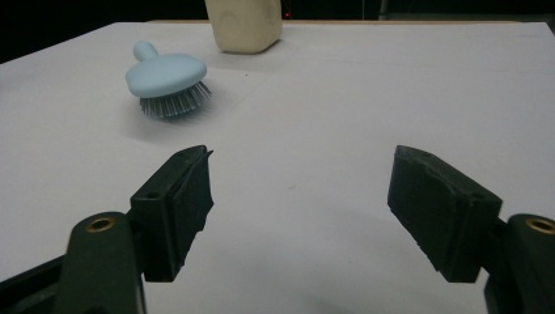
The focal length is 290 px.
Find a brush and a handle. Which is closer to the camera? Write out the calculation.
Brush: at (162, 79), depth ≈ 23.0 cm
Handle: at (145, 51), depth ≈ 30.8 cm
Depths: 23.0 < 30.8
Answer: brush
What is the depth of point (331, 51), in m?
0.359
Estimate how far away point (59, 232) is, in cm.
17.4
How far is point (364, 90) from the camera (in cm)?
27.1
